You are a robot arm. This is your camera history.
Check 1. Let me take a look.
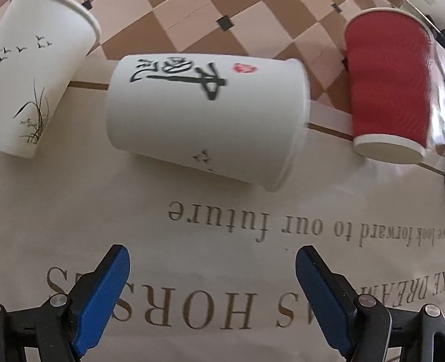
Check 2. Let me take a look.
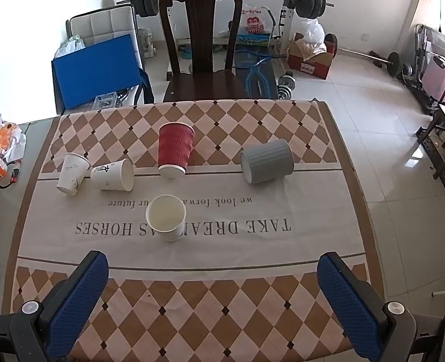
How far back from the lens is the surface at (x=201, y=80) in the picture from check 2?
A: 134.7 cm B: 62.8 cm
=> A: 134.7 cm
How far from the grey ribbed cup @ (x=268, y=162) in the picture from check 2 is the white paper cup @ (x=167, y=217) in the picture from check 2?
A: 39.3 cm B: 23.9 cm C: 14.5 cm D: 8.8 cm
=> B: 23.9 cm
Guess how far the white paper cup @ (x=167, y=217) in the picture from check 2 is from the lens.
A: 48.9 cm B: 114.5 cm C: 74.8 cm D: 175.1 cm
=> A: 48.9 cm
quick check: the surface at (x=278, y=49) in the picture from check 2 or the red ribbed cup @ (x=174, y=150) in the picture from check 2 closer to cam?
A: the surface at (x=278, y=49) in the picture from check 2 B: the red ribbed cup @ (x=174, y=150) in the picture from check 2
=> B: the red ribbed cup @ (x=174, y=150) in the picture from check 2
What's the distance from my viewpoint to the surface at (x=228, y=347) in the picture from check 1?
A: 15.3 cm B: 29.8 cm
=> A: 15.3 cm
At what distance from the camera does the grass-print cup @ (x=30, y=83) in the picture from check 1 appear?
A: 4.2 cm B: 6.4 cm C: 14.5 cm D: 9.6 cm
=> D: 9.6 cm
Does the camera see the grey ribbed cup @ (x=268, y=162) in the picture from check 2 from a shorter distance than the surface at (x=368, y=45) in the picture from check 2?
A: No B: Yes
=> B: Yes
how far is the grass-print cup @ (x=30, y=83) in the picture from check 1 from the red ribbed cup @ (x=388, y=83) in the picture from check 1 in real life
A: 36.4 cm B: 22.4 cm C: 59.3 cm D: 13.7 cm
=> B: 22.4 cm
